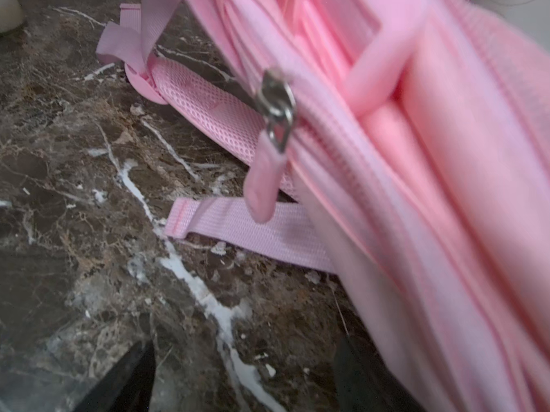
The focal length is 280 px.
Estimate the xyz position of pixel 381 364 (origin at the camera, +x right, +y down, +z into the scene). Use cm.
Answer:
(2.9, 4.2, 8.3)

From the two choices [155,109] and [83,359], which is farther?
[155,109]

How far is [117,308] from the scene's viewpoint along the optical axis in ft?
0.48

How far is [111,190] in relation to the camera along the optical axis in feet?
0.61

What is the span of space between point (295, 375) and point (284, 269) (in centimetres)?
5.5

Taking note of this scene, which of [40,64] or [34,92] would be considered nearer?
[34,92]

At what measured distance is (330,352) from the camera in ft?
0.53

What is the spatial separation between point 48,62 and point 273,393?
336 mm

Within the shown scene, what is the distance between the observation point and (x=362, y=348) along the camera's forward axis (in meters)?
0.09

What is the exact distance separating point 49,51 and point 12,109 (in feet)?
0.30

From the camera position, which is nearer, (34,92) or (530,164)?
(530,164)

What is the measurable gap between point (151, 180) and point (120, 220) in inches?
1.47

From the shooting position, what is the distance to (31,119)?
206 millimetres

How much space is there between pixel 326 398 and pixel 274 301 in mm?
51

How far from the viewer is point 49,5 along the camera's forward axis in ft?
1.01

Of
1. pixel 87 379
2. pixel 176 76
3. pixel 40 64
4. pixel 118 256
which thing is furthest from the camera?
pixel 40 64

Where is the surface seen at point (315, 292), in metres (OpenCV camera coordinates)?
(0.024, 0.050, 0.178)

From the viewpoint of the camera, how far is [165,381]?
0.443ft

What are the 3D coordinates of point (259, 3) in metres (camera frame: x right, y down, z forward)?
(-0.005, -0.058, 0.082)

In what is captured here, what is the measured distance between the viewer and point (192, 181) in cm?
20.6

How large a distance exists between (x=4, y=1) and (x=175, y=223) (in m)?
0.31

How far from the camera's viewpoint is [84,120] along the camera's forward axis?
217 millimetres

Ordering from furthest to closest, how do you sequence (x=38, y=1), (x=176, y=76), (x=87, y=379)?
(x=38, y=1) > (x=176, y=76) > (x=87, y=379)
